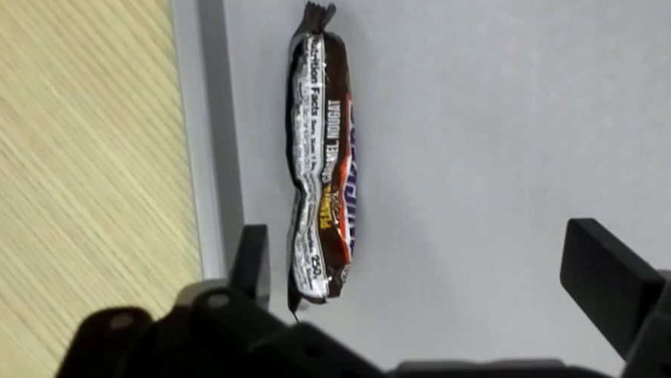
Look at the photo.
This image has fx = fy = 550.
Q1. From this vantage point, how far off is the grey tray located at [519, 83] (m)?
A1. Looks like 0.25 metres.

Q2. Please report the distance between the lens and the candy bar located at [320, 165]. I need it in m.
A2. Looks like 0.23 metres.

Q3. From the spot at pixel [79, 315], how far is the grey tray located at [519, 83] (m)?
A3. Approximately 0.24 metres.

Q4. how far away is the spot at pixel [79, 315] from the camera in this shot
I need it in m.
A4. 0.28 metres or so.

Q5. Along the viewing direction, how far away is the spot at pixel [172, 297] (m)?
A5. Estimated at 0.28 metres.

Q6. What's the z-distance of the spot at pixel [443, 164] from the camera (m)?
A6. I'd estimate 0.26 metres.

